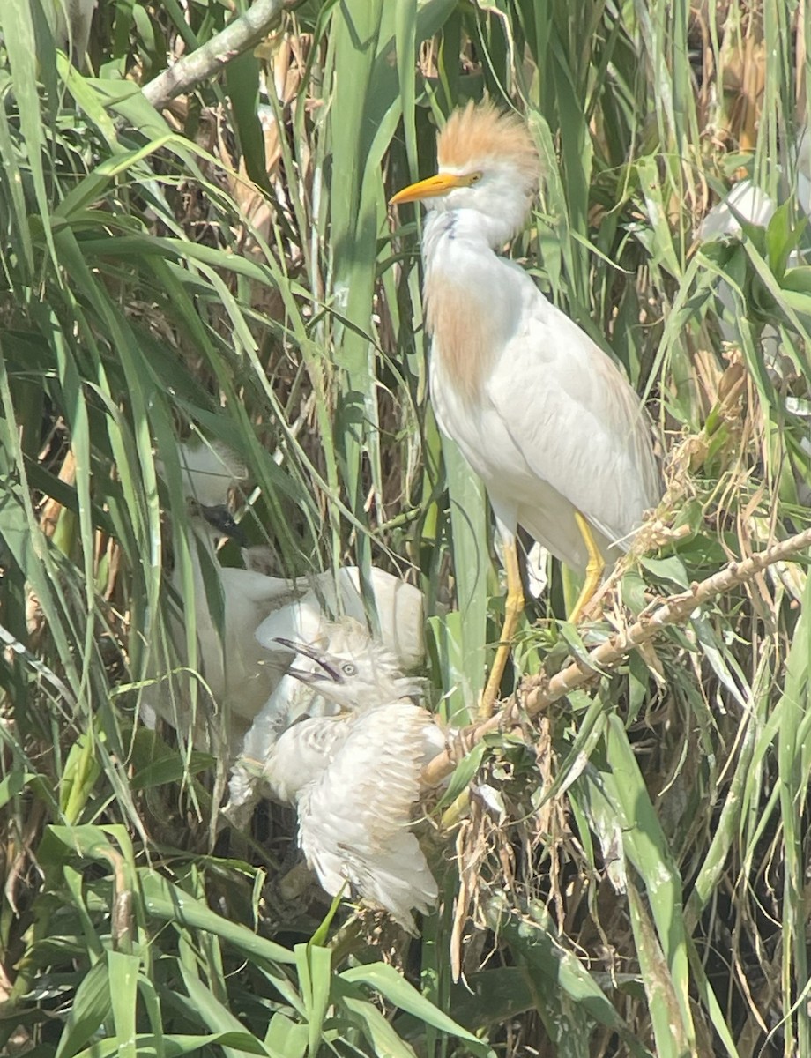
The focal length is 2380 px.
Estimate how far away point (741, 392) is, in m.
1.48
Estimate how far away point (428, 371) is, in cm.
182.8
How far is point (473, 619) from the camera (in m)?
1.69
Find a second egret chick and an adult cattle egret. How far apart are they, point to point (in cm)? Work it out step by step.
Second egret chick: pixel (239, 603), depth ~ 194.3 cm
Adult cattle egret: pixel (523, 369), depth ~ 194.6 cm
Difference across the image ~ 30.1 cm
Depth difference = 194.6 - 194.3 = 0.3 cm
Distance = sqrt(difference across the image**2 + depth difference**2) = sqrt(30.1**2 + 0.3**2) = 30.1 cm
